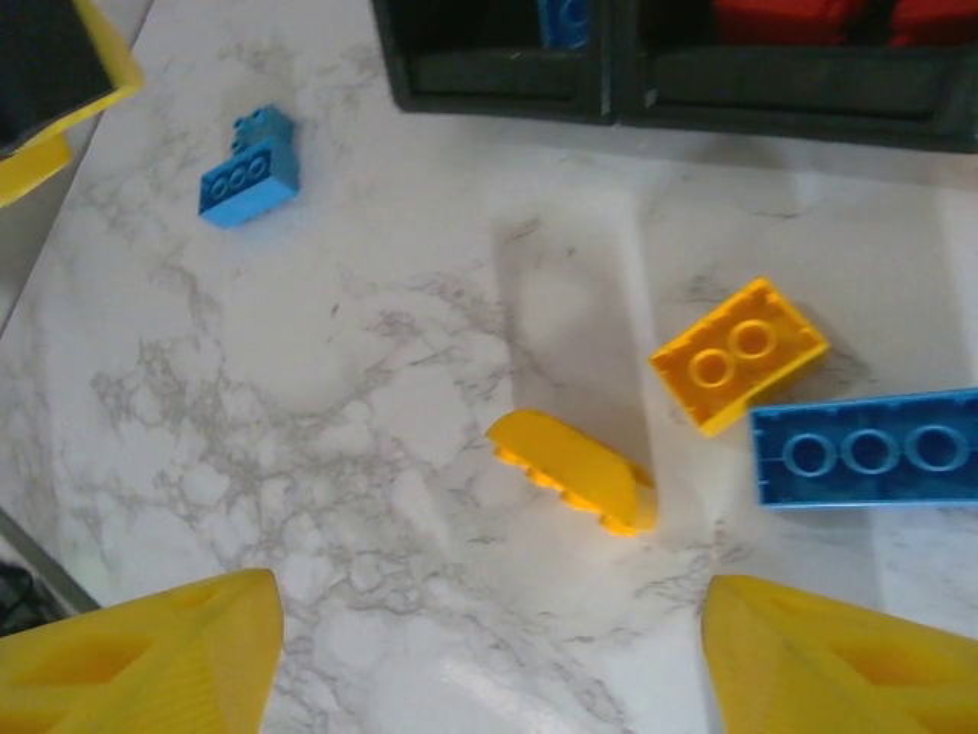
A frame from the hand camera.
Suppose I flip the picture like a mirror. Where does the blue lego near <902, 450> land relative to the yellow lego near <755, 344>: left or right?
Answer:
left
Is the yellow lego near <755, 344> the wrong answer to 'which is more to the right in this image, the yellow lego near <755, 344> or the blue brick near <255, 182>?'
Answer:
no
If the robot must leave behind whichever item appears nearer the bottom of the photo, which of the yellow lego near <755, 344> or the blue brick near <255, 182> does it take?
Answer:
the blue brick
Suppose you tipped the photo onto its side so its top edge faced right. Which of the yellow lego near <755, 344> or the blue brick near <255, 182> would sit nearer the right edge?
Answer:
the blue brick
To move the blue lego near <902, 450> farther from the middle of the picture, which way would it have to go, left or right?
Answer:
right
